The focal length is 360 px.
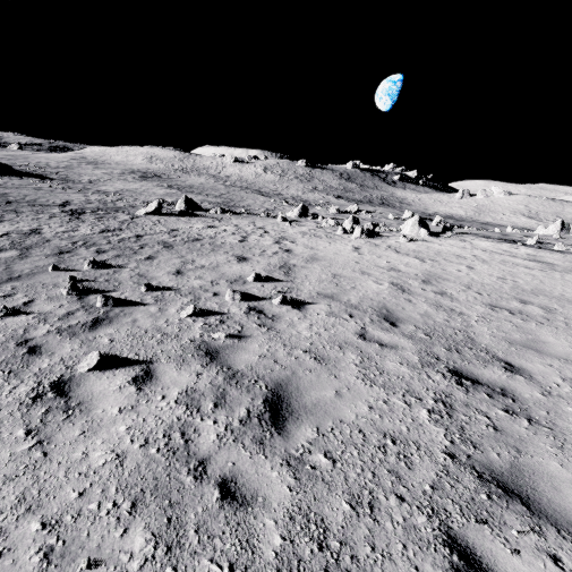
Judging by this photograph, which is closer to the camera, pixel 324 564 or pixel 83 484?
pixel 324 564

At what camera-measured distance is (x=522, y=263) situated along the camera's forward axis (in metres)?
13.8

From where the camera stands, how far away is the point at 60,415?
412 centimetres

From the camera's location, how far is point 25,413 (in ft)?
13.4

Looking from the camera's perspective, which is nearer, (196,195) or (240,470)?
(240,470)

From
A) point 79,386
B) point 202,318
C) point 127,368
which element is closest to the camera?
point 79,386

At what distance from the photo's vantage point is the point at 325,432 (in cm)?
432

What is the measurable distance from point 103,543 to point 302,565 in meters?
1.55

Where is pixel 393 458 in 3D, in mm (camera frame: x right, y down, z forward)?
(1142, 1844, 4041)

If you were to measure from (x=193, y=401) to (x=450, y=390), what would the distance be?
365 centimetres

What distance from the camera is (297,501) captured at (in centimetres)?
338

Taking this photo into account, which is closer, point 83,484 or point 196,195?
point 83,484

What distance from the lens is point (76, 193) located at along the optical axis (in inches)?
1329

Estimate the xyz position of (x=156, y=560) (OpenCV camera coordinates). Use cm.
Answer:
(-98, 206, 273)

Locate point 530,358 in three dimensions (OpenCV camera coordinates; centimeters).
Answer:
(424, 125, 668)

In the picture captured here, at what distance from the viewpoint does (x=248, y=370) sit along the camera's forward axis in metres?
5.44

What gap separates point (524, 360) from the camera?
6578 millimetres

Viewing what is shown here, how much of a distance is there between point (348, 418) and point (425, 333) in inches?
136

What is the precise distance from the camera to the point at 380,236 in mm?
20321

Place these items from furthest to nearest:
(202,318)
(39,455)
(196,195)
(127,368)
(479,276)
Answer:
(196,195) > (479,276) > (202,318) > (127,368) > (39,455)

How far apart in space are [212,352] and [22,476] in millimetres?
2991

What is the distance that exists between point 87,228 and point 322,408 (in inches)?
674

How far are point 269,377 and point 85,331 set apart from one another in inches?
138
